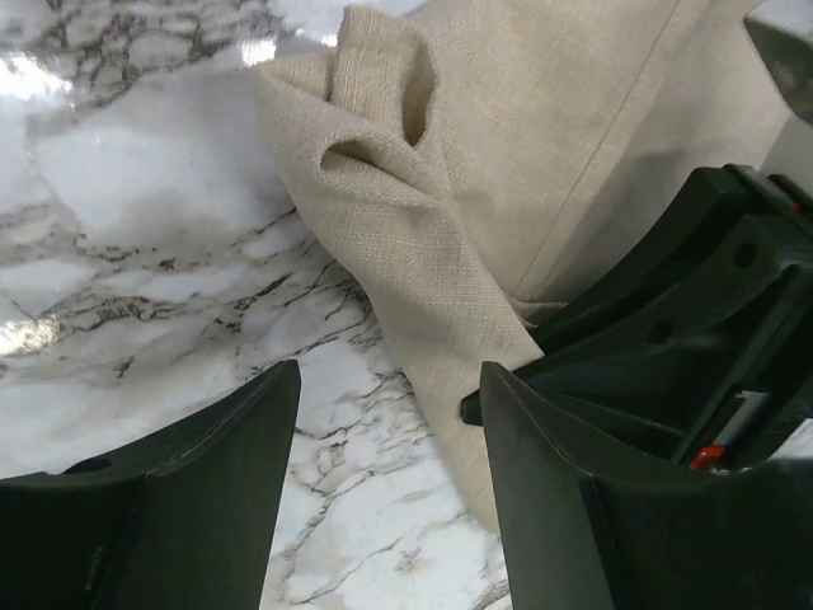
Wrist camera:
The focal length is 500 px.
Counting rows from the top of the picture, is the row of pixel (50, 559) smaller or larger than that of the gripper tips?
larger
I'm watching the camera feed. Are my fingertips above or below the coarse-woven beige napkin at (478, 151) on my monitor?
below
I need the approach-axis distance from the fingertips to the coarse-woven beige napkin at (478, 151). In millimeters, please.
76 mm
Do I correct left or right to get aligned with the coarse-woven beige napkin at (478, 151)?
right
